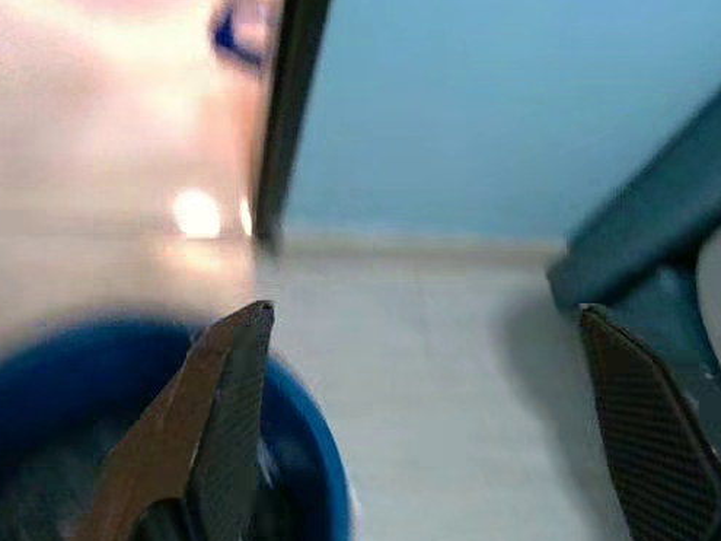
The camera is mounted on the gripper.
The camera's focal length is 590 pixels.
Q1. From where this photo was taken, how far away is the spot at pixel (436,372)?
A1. About 78.3 centimetres

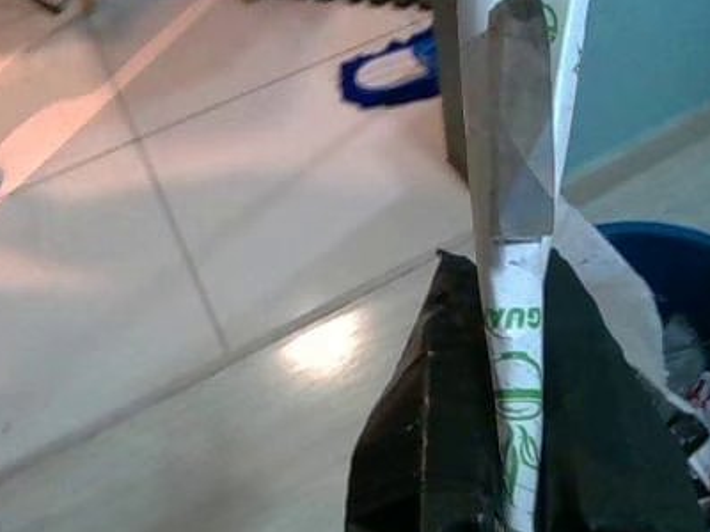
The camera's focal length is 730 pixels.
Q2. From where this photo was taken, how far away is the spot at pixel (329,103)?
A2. About 122.0 centimetres

